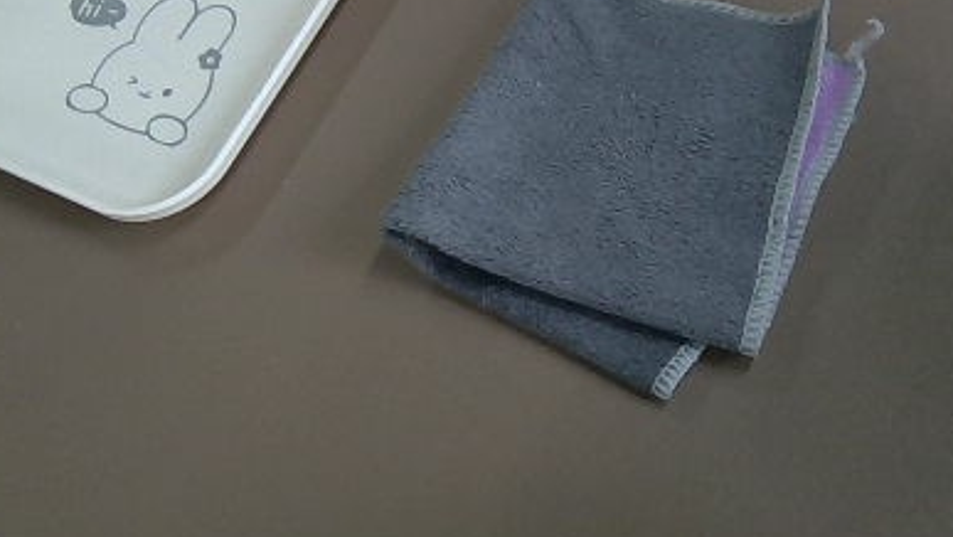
How broad is the cloth in meters? Just the number.
0.121
From where this photo was taken, how far away is the cloth in meters? Just the number.
0.369
